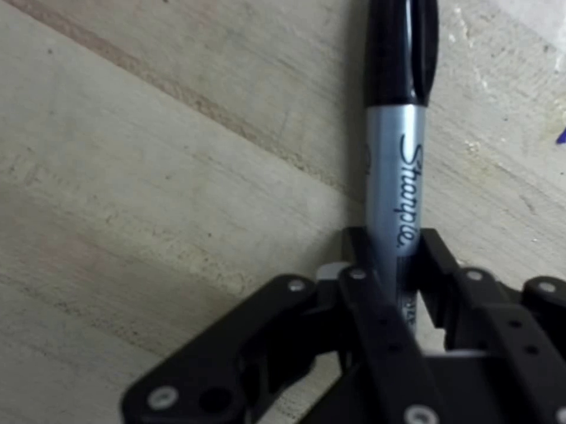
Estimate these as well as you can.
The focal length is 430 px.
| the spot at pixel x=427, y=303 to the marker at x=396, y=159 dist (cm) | 5.1 |
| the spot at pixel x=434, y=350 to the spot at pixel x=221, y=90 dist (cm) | 13.5 |
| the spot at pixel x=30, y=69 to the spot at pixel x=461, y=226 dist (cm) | 17.0 |
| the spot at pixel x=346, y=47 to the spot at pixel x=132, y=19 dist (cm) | 7.7 |
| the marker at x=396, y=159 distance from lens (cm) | 14.4 |
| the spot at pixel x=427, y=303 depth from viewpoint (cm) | 14.8 |
